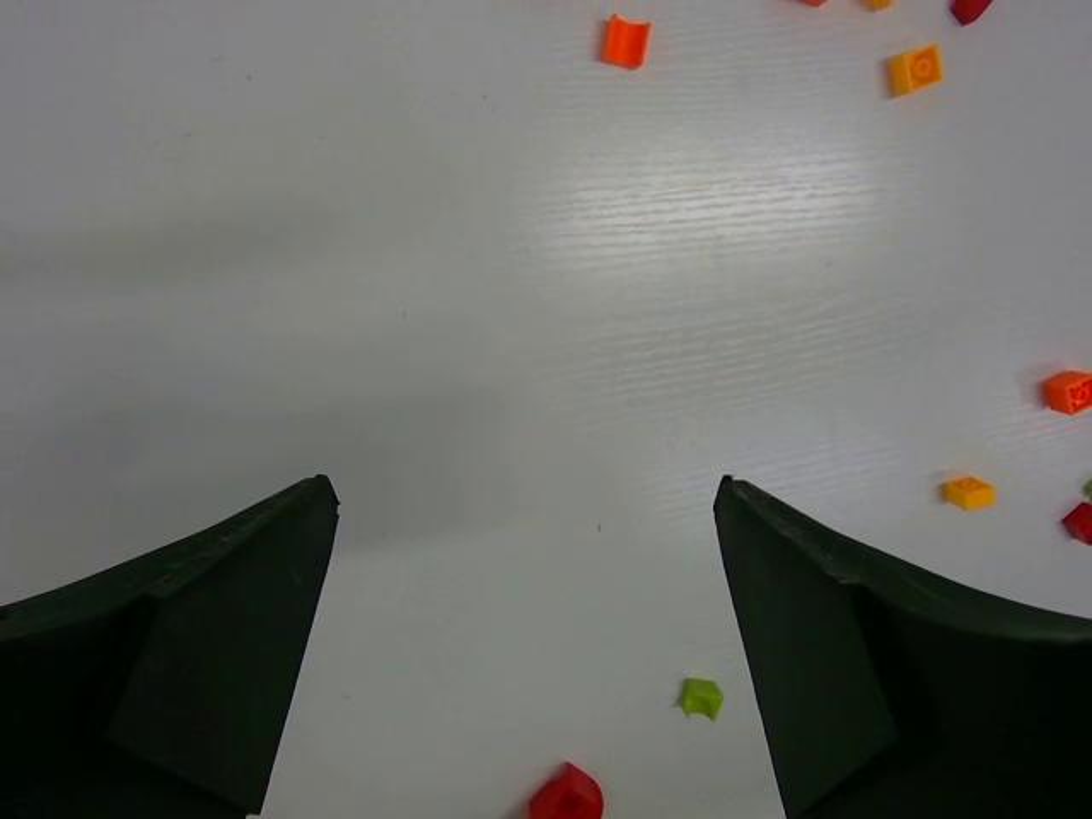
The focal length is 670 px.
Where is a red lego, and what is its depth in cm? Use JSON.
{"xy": [570, 794], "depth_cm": 33.8}
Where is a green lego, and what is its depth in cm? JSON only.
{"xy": [703, 698], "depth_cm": 34.1}
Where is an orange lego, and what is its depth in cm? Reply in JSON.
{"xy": [627, 38], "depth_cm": 26.4}
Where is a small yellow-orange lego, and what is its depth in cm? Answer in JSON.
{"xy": [915, 69], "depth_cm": 28.1}
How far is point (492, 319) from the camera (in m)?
0.29
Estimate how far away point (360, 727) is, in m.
0.32
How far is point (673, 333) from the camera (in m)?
0.30
